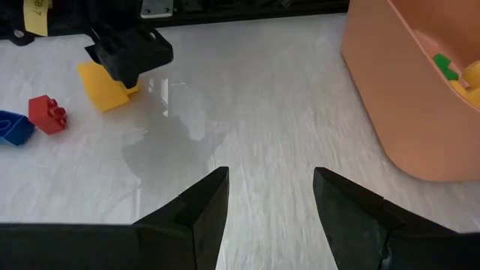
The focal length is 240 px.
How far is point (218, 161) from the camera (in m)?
0.273
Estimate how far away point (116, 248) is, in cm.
3.7
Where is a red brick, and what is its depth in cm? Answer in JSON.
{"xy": [49, 115], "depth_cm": 27.2}
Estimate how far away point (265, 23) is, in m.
0.402
